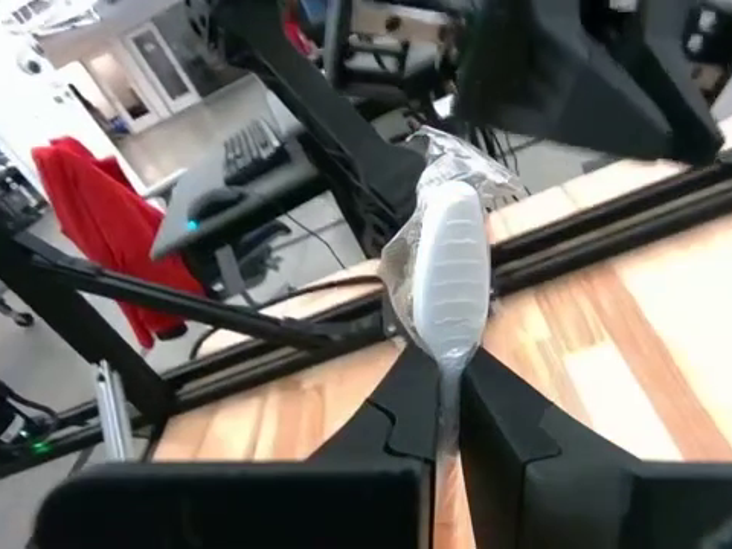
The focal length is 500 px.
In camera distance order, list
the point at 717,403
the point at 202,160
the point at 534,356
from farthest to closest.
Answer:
the point at 202,160 → the point at 534,356 → the point at 717,403

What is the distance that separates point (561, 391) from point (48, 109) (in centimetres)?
448.1

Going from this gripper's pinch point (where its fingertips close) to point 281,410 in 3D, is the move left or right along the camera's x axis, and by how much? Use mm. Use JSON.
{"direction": "left", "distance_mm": 107}

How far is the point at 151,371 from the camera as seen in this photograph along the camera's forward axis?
59.2cm

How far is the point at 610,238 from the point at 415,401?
47.9 centimetres

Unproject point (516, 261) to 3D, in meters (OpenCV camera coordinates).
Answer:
(0.164, -0.014, 0.528)

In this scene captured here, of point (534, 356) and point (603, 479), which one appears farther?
point (534, 356)

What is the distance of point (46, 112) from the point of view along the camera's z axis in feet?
12.57

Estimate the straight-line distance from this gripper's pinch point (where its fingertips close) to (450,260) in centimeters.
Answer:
2.7

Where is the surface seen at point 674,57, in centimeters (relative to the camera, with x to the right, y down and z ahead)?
(10.4, -7.4, 15.9)

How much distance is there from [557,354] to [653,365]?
0.08 m

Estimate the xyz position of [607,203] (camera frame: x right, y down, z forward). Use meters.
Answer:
(0.265, -0.078, 0.523)

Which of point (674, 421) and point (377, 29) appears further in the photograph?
point (674, 421)

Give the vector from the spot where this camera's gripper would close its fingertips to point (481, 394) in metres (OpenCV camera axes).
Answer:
(0.001, 0.000, -0.031)

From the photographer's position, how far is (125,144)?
442.9 cm

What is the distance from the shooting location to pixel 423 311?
0.09 m

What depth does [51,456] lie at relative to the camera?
25.76 inches

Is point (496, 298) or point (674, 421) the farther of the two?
point (496, 298)

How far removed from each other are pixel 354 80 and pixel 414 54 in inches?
1.00

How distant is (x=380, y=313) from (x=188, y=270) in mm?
1218

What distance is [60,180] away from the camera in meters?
1.54

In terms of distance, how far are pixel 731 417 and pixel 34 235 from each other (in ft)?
2.03

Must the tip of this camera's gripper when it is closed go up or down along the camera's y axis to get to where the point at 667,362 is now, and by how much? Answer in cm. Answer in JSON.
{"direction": "down", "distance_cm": 4.9}

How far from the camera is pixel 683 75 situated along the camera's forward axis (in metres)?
0.15

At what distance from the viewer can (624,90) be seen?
0.459ft

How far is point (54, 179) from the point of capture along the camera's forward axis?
5.076 ft

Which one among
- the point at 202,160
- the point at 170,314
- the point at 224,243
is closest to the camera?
the point at 170,314
